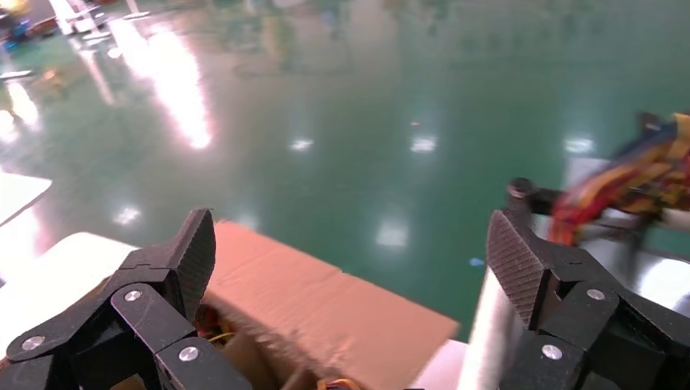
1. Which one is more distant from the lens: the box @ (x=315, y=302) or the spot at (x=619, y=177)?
The box @ (x=315, y=302) is deeper.
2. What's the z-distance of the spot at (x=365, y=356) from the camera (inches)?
The camera is 16.7 in from the spot at (x=365, y=356).
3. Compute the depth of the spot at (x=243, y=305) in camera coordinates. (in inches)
About 18.8 in.
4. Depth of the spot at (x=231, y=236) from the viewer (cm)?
The spot at (x=231, y=236) sits about 61.5 cm away.
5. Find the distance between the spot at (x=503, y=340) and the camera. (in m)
Its depth is about 0.370 m.
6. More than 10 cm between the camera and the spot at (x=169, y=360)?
no
